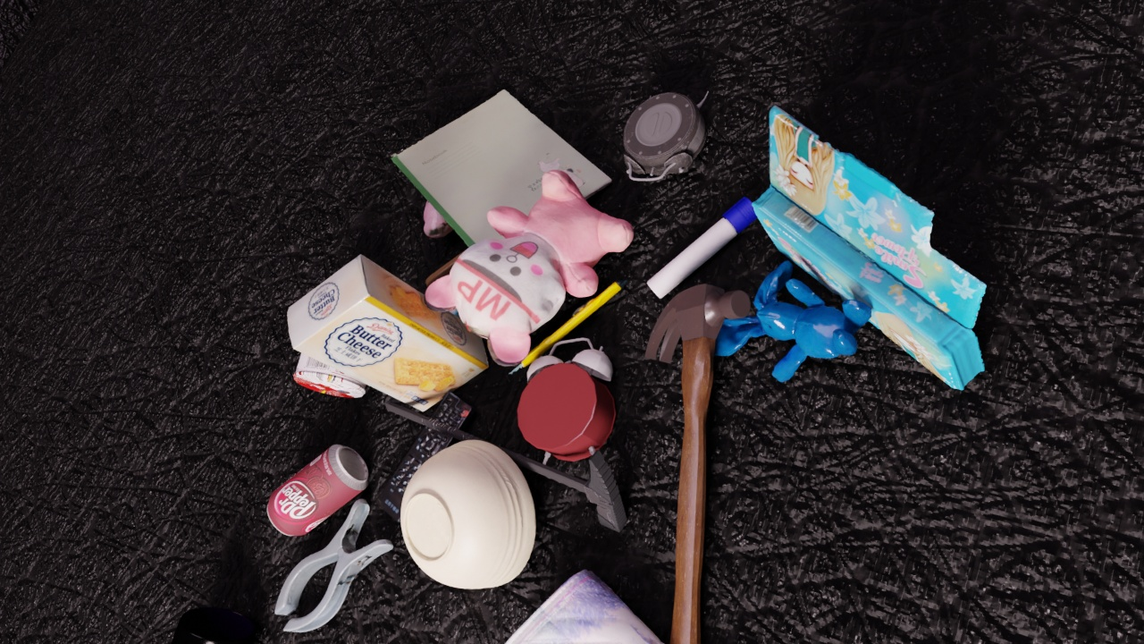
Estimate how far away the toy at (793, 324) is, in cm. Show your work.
Endpoints: (755, 295), (856, 352)
Physical size ≈ 10.4 cm
Size in pixels = √((856 − 755)² + (352 − 295)²) = 116 px
Focal length ≈ 820 px
Distance from the camera = focal length × physical size ÷ size in pixels = 820 × 10.4 ÷ 116 = 73.5 cm
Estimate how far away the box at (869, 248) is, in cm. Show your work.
Endpoints: (773, 107), (963, 388)
Physical size ≈ 27.9 cm
Size in pixels = √((963 − 773)² + (388 − 107)²) = 339 px
Distance from the camera = focal length × physical size ÷ size in pixels = 820 × 27.9 ÷ 339 = 67.5 cm
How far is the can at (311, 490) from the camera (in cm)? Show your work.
Endpoints: (273, 525), (362, 457)
Physical size ≈ 13.1 cm
Size in pixels = √((362 − 273)² + (525 − 457)²) = 112 px
Distance from the camera = focal length × physical size ÷ size in pixels = 820 × 13.1 ÷ 112 = 95.9 cm
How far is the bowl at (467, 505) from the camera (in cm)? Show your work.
Endpoints: (467, 439), (467, 590)
Physical size ≈ 14.9 cm
Size in pixels = 590 − 439 = 151 px
Distance from the camera = focal length × physical size ÷ size in pixels = 820 × 14.9 ÷ 151 = 80.9 cm
